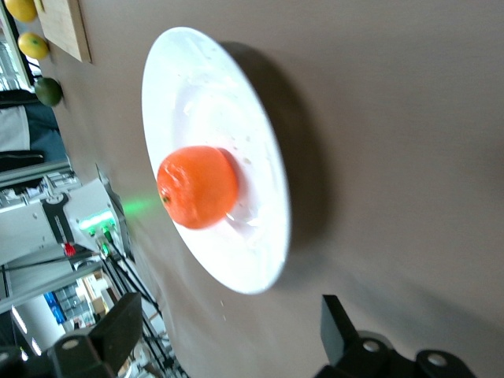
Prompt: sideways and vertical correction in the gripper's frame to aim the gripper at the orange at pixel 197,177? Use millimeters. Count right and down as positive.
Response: [-33, -60]

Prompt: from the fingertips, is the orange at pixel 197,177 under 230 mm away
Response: Yes.

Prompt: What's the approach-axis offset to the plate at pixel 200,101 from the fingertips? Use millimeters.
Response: 125

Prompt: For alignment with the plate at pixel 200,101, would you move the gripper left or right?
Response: left

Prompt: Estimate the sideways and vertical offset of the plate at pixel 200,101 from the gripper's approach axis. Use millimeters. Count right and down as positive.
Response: [-36, -125]

